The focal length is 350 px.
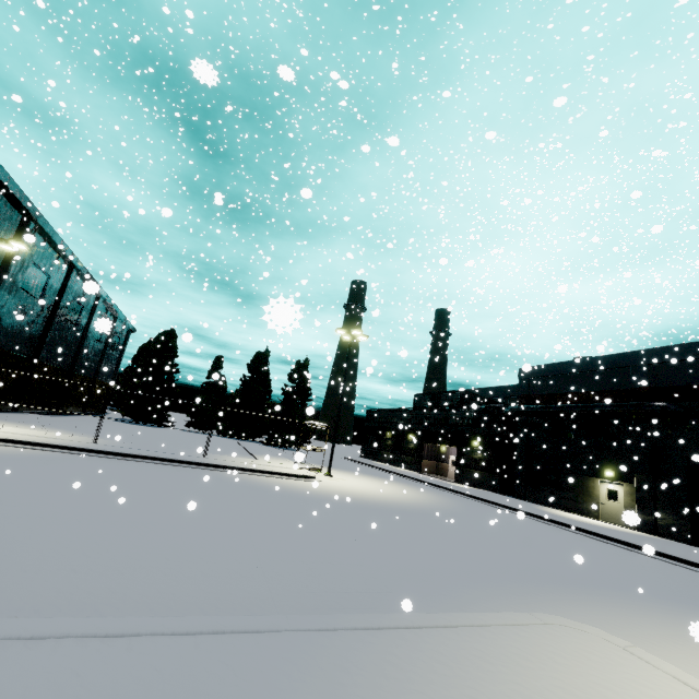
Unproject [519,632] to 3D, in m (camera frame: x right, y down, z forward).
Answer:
(2.55, 4.26, 5.25)

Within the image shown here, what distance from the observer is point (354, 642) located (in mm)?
4266

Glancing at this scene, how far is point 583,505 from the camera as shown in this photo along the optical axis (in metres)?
23.9

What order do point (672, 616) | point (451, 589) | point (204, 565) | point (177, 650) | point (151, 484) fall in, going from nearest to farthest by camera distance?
point (177, 650) → point (204, 565) → point (451, 589) → point (672, 616) → point (151, 484)

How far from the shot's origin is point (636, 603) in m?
8.30

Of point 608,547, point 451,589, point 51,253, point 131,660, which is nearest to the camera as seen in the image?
point 131,660

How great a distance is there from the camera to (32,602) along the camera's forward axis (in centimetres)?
446

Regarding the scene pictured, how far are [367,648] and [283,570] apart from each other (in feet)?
10.1

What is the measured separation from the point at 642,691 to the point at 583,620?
2.91 m

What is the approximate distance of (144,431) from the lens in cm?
3456

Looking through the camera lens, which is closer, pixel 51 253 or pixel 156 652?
pixel 156 652

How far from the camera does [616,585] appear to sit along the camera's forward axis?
31.0 ft

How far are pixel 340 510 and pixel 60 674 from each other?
1093cm

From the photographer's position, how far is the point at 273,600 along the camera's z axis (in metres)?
5.56

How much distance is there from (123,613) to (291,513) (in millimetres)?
7241

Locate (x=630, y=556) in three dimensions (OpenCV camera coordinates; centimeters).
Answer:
(1104, 812, 1372)

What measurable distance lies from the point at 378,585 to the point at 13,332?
38.0 metres

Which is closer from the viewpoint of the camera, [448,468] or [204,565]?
[204,565]

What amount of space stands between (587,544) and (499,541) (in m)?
5.25

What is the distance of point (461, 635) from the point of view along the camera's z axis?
4879 millimetres

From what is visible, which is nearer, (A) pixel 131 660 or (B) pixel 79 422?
(A) pixel 131 660

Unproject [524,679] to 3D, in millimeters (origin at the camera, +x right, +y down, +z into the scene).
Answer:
(2047, 3859, 4082)

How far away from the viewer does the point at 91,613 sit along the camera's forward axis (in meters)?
4.45
